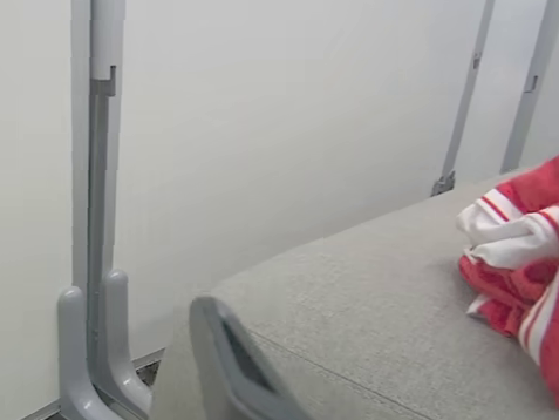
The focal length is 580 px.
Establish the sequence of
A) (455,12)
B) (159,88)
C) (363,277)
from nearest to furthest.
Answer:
(363,277)
(159,88)
(455,12)

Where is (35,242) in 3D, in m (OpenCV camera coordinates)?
(-0.269, 0.033, 0.612)

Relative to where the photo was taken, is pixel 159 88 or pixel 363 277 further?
pixel 159 88

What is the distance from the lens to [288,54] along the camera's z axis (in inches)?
36.77

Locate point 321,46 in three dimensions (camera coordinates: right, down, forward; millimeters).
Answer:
(60, -257, 999)

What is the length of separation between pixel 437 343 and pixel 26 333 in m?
0.446

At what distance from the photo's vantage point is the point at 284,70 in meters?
0.934

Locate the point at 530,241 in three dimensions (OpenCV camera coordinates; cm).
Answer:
(15.7, 2.2, 43.3)

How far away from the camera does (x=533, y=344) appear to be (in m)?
0.390

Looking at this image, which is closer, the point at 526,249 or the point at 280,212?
the point at 526,249

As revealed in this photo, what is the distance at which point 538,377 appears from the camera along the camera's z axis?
405 mm

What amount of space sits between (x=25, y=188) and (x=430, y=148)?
3.648 feet

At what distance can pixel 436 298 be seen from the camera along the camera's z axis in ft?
1.602

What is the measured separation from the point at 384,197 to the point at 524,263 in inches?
37.78

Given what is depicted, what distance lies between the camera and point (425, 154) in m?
1.497

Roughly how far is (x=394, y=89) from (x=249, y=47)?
486 millimetres

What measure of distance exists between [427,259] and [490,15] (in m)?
1.136

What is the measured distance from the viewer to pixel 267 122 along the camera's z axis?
940 millimetres

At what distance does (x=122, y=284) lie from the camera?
2.470 feet

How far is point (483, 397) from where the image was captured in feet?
1.283

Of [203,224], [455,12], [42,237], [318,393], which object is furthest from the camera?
[455,12]

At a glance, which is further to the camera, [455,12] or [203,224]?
[455,12]

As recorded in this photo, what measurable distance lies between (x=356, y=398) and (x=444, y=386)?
0.174ft
